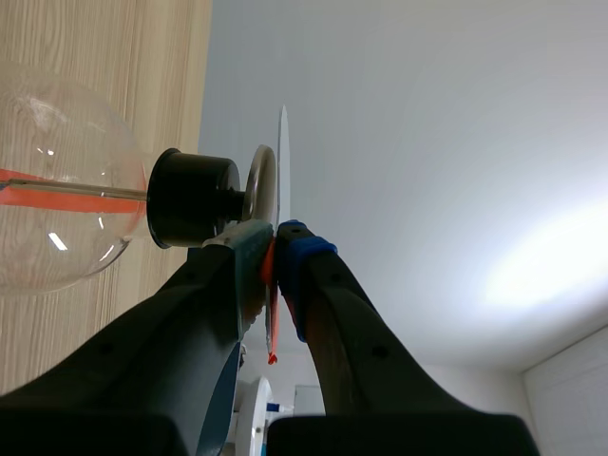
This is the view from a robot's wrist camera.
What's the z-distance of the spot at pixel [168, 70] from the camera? 1.3 ft
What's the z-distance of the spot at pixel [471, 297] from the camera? 5.9 ft
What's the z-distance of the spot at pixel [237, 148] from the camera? 3.7 ft
